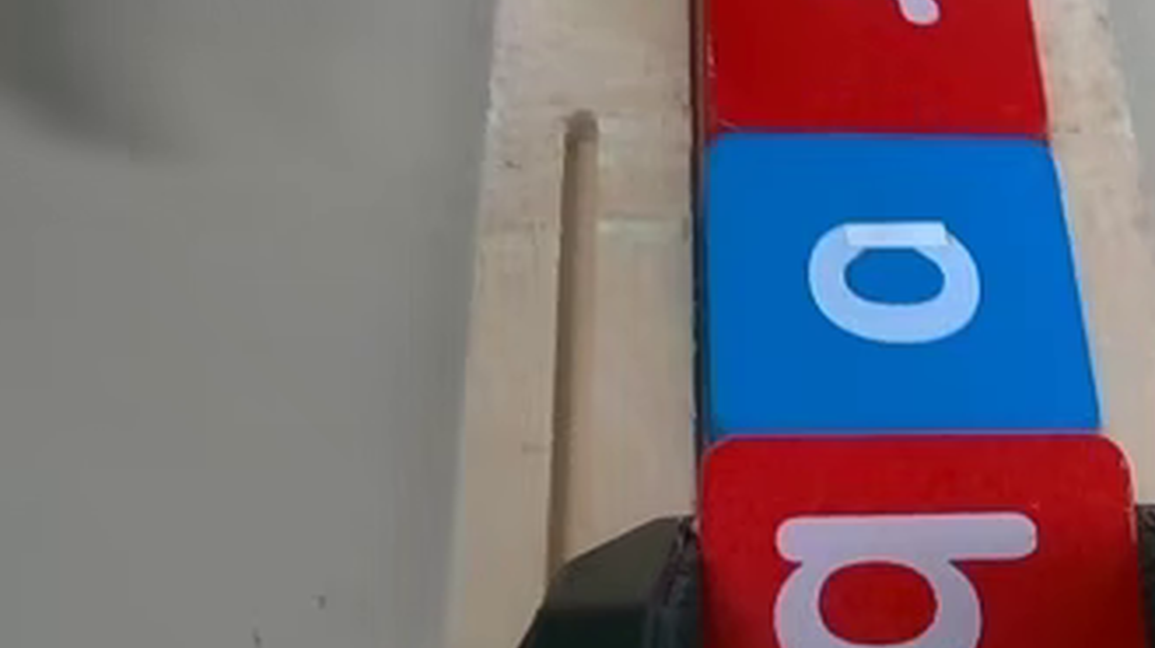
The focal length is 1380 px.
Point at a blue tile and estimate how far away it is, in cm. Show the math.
Pixel: (890, 288)
Edge pixels: (705, 287), (1076, 278)
Span in pixels = √((1076 − 705)² + (287 − 278)²) = 371 px
Physical span ≈ 3.1 cm
Distance = focal length × physical span / span in pixels = 1380 × 3.1 / 371 = 11.5 cm
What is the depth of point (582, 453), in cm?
11.5
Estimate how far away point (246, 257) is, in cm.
12.7
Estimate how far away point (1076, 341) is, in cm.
11.2
